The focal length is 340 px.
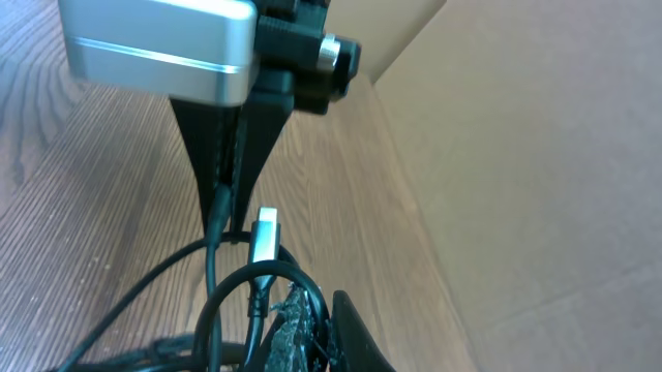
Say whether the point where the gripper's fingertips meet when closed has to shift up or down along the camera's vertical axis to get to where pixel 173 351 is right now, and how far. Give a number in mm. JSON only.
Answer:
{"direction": "down", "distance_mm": 95}

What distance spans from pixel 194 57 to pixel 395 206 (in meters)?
0.54

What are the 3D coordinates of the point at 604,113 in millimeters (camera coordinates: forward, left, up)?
(434, -360, 93)

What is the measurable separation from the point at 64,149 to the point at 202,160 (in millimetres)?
259

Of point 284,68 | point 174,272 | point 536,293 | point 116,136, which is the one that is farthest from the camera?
point 536,293

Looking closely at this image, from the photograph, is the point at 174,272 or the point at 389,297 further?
the point at 389,297

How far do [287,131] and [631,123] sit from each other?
46.1 cm

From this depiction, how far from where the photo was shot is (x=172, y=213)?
1.110 feet

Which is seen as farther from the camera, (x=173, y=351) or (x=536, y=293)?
(x=536, y=293)

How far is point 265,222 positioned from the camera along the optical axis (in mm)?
133

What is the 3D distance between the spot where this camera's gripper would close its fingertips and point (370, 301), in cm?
34.7

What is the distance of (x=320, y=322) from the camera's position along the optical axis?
0.08 m

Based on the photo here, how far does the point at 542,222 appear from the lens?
452 mm

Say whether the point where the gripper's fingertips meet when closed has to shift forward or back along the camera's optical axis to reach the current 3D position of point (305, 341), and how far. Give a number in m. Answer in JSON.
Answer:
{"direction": "back", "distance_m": 0.029}

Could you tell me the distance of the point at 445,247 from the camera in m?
0.57

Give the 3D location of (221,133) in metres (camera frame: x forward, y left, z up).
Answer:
(0.144, 0.046, 0.022)

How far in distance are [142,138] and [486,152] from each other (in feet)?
1.67

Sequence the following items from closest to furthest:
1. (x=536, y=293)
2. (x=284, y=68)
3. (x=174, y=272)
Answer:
(x=284, y=68), (x=174, y=272), (x=536, y=293)

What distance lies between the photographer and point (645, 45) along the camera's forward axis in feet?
1.39

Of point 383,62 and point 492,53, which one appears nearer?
point 492,53

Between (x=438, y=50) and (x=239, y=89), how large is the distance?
2.549ft

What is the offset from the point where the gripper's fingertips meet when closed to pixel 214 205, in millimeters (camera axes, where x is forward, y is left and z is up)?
(58, 52, 25)

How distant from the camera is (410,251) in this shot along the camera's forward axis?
53.3cm

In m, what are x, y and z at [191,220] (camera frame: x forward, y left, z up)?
(0.346, 0.141, -0.038)

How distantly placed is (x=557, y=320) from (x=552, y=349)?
34 mm

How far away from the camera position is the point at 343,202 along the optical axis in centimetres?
51.7

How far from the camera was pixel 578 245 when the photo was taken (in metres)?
0.41
